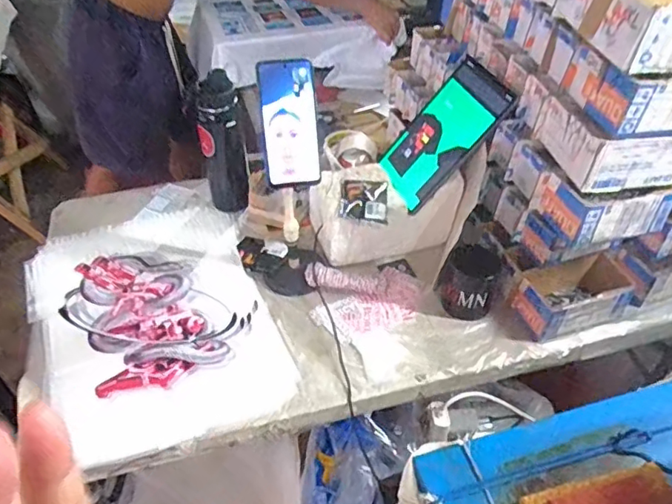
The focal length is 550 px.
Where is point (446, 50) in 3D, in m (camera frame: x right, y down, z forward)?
(0.222, -0.405, 1.107)

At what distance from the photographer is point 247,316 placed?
91.9 cm

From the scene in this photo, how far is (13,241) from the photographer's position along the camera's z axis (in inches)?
94.32

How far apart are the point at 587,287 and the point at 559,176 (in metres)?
0.252

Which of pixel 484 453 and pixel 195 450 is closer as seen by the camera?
pixel 484 453

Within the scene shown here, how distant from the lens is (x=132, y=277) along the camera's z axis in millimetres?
983

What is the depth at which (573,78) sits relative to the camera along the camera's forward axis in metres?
0.758

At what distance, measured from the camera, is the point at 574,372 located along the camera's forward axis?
120.5 centimetres

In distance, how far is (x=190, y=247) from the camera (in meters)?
1.043

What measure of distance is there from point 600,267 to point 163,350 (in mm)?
725

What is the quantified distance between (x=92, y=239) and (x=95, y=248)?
26 mm

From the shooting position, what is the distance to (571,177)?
0.753 metres

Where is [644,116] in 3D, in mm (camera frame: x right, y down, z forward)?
(380, -167, 679)

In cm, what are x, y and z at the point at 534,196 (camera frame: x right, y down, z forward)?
(30.0, -8.4, 83.2)

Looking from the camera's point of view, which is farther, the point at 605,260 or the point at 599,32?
the point at 605,260

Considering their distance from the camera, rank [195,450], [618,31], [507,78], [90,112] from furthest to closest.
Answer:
1. [90,112]
2. [507,78]
3. [195,450]
4. [618,31]

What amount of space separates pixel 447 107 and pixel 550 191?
25.2cm

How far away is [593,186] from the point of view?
74.6 cm

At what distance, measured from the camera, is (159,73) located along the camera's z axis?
5.581 feet

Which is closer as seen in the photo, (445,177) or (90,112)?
(445,177)

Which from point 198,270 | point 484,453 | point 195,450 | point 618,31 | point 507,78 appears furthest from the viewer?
point 198,270

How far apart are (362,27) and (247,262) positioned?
921 millimetres

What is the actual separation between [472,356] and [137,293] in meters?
0.572
